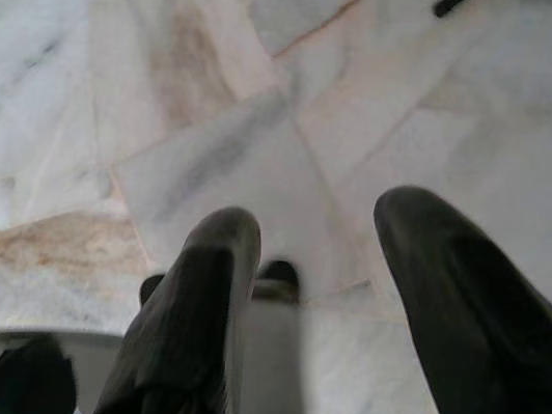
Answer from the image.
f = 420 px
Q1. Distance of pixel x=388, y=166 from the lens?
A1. About 0.672 metres.

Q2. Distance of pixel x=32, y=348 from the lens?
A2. About 0.313 metres.

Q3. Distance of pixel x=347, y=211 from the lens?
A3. About 0.671 metres.

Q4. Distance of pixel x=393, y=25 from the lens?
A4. About 0.680 metres.

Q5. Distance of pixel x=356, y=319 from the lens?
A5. About 0.664 metres.

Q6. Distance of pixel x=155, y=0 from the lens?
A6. About 0.711 metres.

